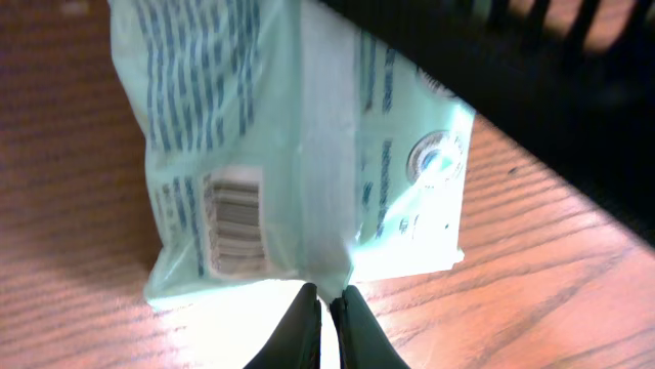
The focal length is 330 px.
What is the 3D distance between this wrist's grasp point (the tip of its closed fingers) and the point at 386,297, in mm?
33

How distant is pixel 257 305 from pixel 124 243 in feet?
0.141

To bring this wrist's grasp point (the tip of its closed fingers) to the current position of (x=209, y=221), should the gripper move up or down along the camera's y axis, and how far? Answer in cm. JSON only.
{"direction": "up", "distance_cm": 2.5}

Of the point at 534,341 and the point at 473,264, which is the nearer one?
the point at 473,264

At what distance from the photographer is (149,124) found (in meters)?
0.072

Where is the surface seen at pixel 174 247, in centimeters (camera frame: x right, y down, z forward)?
(-3.9, 1.6, 8.3)

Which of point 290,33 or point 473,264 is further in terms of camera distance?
point 473,264

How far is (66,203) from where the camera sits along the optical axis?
0.081m

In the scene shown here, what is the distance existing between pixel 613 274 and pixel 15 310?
226mm

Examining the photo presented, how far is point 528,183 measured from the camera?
4.76 inches

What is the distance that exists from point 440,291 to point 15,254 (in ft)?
0.427

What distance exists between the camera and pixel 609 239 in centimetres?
14.5

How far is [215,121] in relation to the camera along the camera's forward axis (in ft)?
0.242

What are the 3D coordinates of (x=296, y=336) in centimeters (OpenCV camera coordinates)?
(-0.7, 2.9, 6.4)

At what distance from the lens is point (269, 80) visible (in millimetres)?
73

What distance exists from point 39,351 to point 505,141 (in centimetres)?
15.3

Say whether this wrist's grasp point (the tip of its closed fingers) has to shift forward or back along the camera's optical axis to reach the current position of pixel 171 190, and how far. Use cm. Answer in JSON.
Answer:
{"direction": "back", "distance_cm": 1.9}

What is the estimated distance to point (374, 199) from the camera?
82 millimetres

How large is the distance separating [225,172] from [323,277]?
0.123ft

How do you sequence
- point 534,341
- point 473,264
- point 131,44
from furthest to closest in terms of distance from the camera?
1. point 534,341
2. point 473,264
3. point 131,44

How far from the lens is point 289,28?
70 mm

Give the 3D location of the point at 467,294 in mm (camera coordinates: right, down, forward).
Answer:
(54, 43, 131)

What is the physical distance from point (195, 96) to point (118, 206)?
37 millimetres

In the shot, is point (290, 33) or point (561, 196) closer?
point (290, 33)

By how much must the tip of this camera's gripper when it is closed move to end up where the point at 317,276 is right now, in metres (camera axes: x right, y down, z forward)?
(-0.002, -0.009, -0.006)

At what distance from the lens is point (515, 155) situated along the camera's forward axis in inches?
4.52

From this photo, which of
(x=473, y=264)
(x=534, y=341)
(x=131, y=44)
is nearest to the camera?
(x=131, y=44)
